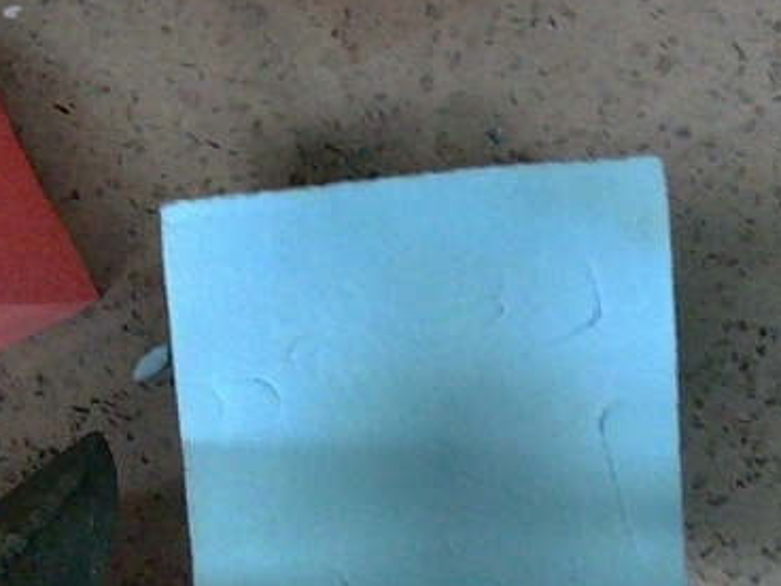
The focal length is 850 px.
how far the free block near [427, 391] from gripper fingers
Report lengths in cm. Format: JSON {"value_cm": 1.4}
